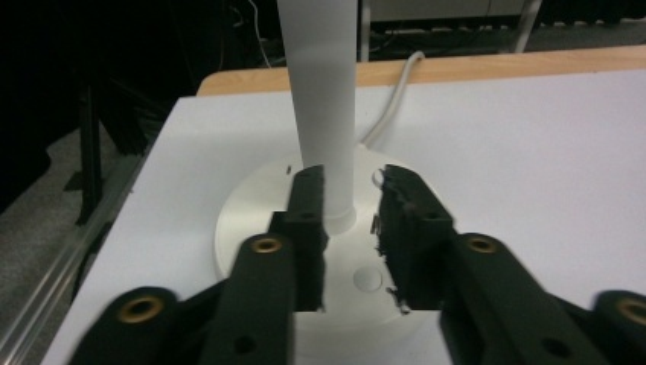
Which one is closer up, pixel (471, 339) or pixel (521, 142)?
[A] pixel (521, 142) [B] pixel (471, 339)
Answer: B
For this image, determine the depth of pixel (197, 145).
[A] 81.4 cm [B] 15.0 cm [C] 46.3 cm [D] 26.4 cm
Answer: D
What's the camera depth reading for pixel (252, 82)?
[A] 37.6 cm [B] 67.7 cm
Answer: A
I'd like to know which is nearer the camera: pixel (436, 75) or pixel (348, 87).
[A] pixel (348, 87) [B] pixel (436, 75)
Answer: A
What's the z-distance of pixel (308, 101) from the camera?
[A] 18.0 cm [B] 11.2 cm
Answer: B
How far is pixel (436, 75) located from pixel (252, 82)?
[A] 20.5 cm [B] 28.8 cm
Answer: A
